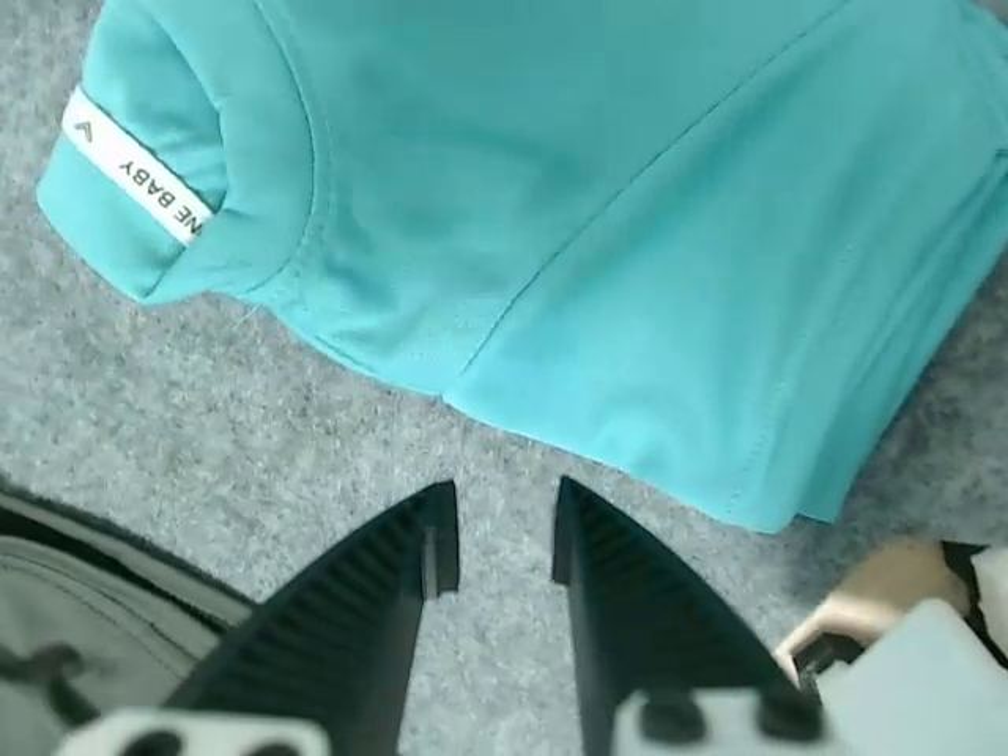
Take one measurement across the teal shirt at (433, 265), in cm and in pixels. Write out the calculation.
True size ≈ 20.8 cm
Endpoints: (93, 265), (991, 265)
Apparent size = 991 − 93 = 898 px
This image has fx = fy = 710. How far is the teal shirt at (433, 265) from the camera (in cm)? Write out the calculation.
Depth = focal length × true size ÷ apparent size = 710 × 20.8 ÷ 898 = 16.4 cm
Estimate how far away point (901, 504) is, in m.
0.19
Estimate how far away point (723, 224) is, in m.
0.17
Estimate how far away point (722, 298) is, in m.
0.18
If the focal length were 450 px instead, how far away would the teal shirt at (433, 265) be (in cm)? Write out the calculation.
Depth = focal length × true size ÷ apparent size = 450 × 20.8 ÷ 898 = 10.4 cm
